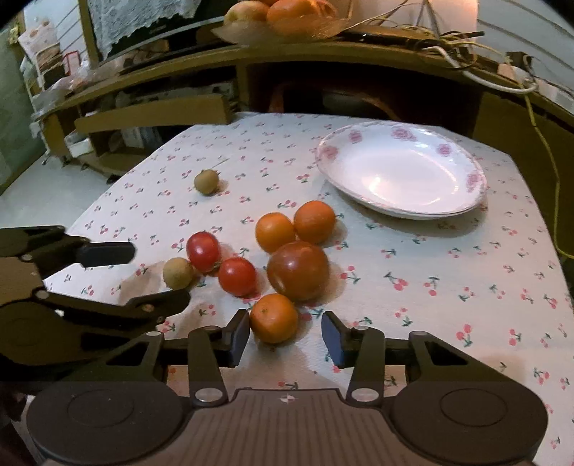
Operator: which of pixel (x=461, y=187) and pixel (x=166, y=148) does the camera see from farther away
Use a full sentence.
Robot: Between pixel (x=461, y=187) and pixel (x=166, y=148), the object deeper in the scene is pixel (x=166, y=148).
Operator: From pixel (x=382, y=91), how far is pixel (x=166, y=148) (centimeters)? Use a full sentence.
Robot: From pixel (x=382, y=91) to pixel (x=166, y=148) it is 37.5 centimetres.
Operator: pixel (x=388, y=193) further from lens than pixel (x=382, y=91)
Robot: no
